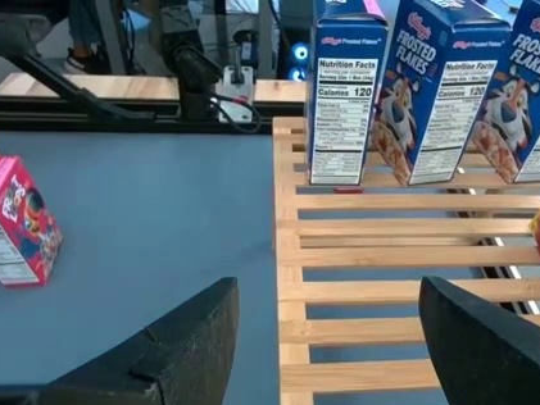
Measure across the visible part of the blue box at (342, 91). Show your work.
Real size ≈ 4.1 cm
Edge pixels: (308, 89), (373, 94)
Apparent size = √((373 − 308)² + (94 − 89)²) = 65 px
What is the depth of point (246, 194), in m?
0.567
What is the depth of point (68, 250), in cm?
47.9
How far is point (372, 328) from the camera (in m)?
0.237
